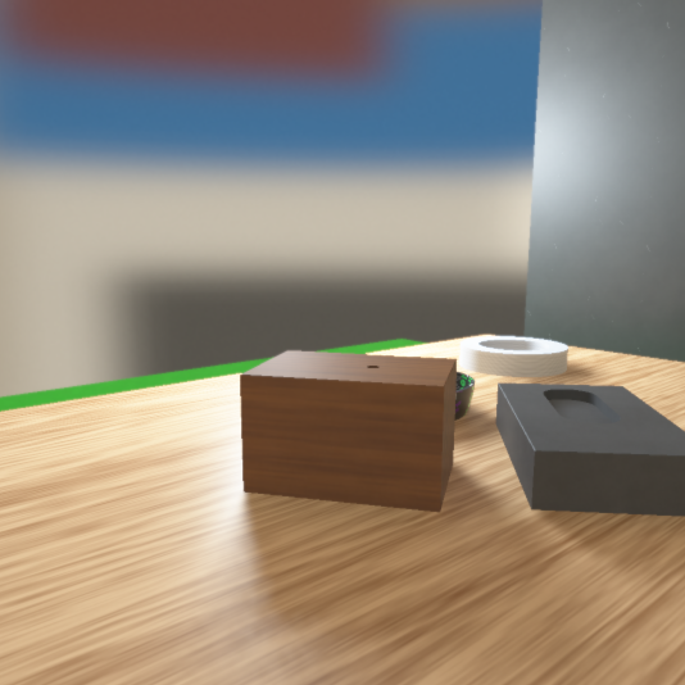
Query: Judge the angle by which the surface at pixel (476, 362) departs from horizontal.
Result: 90 degrees
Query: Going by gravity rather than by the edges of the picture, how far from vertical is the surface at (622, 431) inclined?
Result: 90 degrees
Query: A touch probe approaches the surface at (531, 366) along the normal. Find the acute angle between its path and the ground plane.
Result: 0 degrees
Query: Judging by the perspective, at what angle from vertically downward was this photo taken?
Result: 81 degrees
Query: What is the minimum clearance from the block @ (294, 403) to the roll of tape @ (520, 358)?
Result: 27 centimeters
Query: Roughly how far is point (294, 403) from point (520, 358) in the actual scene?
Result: 37 centimeters
